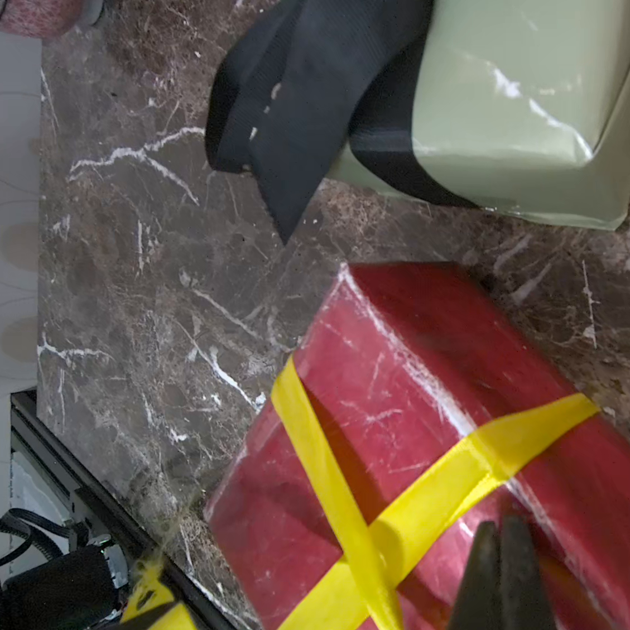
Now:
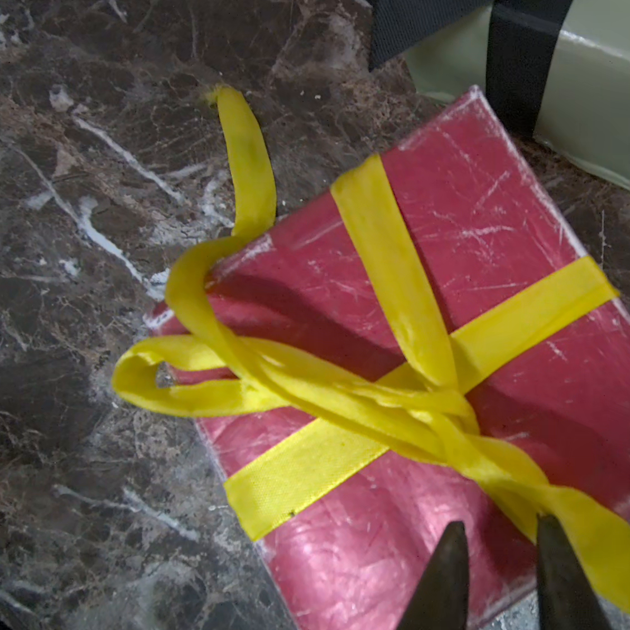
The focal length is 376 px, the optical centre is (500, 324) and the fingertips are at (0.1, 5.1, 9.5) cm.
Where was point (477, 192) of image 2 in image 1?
[366, 377]
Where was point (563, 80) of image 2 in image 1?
[452, 178]
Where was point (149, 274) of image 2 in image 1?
[254, 398]
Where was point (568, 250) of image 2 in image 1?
[452, 430]
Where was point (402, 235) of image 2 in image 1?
[317, 433]
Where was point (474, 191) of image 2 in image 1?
[364, 376]
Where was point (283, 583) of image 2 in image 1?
out of view
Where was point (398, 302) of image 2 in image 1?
[325, 498]
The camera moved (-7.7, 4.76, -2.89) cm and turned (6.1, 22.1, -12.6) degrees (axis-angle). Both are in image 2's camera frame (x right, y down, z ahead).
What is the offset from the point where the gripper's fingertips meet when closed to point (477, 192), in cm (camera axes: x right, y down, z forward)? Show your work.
Match in image 1: (366, 377)
Lens distortion: small
Without the rotation = (366, 377) rotated by (-6.1, -22.1, 12.6) degrees = (143, 380)
Parallax in x = 143 - 477 = -334 px
Pixels from centre = 143 - 500 = -357 px
Depth = (focal length * move right - pixels from centre * move ahead) / parallax = (376 * (-7.7) - (-357) * (-2.89)) / (-334) = (-2895.2 - 1031.73) / (-334) = -3926.93 / (-334) = 11.8 cm
Right of the camera ~ -0.7 cm
Down from the camera ~ -3.9 cm
From the fingertips = (right, down, depth) - fingertips = (-0.7, -3.9, 11.8) - (0.1, 5.1, 9.5) = (-0.8, -9.0, 2.3) cm
Is that point where the fingertips would close? no
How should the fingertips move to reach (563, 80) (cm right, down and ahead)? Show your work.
Match in image 1: (452, 178)
Lens distortion: small
Without the rotation = (452, 178) rotated by (-6.1, -22.1, 12.6) degrees = (329, 185)
Parallax in x = 329 - 563 = -234 px
Pixels from centre = 329 - 500 = -171 px
Depth = (focal length * move right - pixels from centre * move ahead) / parallax = (376 * (-7.7) - (-171) * (-2.89)) / (-234) = (-2895.2 - 494.19) / (-234) = -3389.39 / (-234) = 14.5 cm
Right of the camera ~ 2.4 cm
Down from the camera ~ -8.8 cm
From the fingertips = (right, down, depth) - fingertips = (2.4, -8.8, 14.5) - (0.1, 5.1, 9.5) = (2.3, -13.9, 5.0) cm
Is that point where the fingertips would close? no
